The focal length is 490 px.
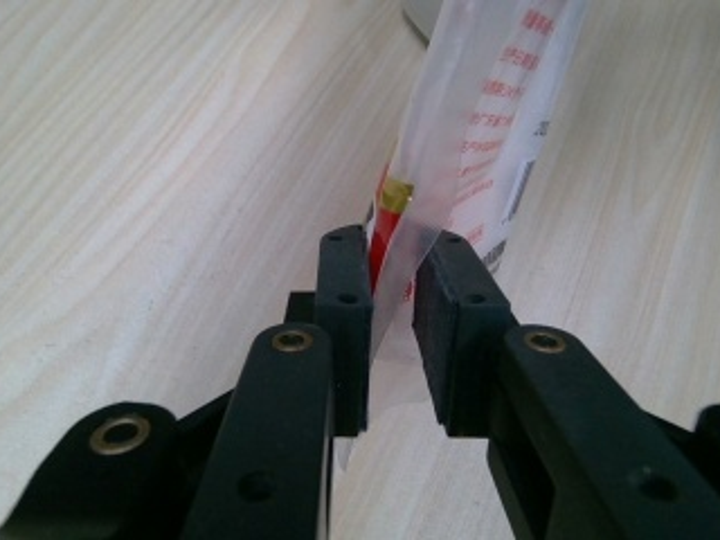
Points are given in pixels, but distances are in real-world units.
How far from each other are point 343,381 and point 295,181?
0.147m

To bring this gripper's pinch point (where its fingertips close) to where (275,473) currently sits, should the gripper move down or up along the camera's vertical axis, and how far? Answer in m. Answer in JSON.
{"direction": "down", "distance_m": 0.020}

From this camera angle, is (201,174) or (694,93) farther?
(694,93)

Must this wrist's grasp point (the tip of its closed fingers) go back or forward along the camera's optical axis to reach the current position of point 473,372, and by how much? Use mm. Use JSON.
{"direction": "back", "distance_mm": 28}

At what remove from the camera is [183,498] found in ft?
0.203

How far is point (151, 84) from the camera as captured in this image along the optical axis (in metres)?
0.229

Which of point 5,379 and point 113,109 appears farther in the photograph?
point 113,109

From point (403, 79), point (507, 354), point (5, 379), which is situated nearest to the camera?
point (507, 354)

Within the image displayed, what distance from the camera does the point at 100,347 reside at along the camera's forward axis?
182mm

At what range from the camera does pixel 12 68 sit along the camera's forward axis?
224mm

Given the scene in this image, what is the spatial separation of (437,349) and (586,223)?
0.167 meters

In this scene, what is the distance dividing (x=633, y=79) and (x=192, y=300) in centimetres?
25.5

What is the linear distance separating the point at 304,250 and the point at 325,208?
0.074 ft

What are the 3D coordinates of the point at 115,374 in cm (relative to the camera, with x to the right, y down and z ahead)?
(-9.0, 3.9, 17.9)

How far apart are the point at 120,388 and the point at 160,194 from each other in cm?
8.2

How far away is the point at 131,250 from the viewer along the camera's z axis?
197mm

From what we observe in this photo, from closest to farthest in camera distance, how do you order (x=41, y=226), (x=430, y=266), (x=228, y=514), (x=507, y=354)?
(x=228, y=514) < (x=507, y=354) < (x=430, y=266) < (x=41, y=226)

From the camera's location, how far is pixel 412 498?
17.4 centimetres

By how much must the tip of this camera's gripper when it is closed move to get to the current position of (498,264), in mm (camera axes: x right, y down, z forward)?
(49, -4, 93)

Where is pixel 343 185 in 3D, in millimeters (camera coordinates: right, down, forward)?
(-8, -38, 220)

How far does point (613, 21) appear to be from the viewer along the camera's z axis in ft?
0.920

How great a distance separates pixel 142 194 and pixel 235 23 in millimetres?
107

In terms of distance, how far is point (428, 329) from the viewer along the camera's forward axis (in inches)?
3.81

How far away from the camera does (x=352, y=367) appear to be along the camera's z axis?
0.085 m

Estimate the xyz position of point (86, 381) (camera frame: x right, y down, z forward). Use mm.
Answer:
(-100, 41, 177)

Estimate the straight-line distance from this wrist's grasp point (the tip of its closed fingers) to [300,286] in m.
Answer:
0.094

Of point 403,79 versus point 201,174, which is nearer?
point 201,174
